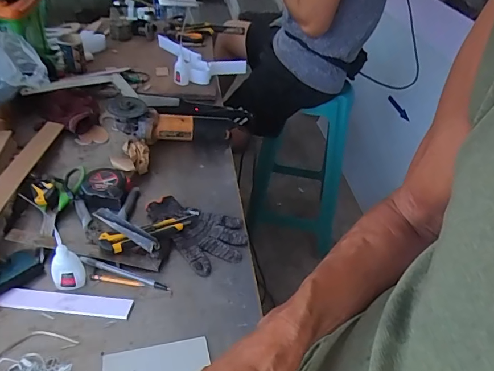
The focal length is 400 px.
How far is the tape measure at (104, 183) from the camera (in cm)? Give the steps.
Edges: (81, 184), (127, 184)
Physical span across the view ≈ 8.7 cm
Apparent span = 127 - 81 = 46 px
Depth = focal length · physical span / apparent span = 400 · 8.7 / 46 = 75.7 cm
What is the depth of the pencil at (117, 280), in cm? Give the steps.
Edges: (91, 276), (144, 284)
Physical span across the view ≈ 8.5 cm
Apparent span = √((144 - 91)² + (284 - 276)²) = 54 px
Depth = focal length · physical span / apparent span = 400 · 8.5 / 54 = 63.0 cm
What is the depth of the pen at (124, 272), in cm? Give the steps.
Edges: (79, 258), (170, 289)
Physical span across the view ≈ 15.3 cm
Apparent span = √((170 - 79)² + (289 - 258)²) = 96 px
Depth = focal length · physical span / apparent span = 400 · 15.3 / 96 = 63.8 cm
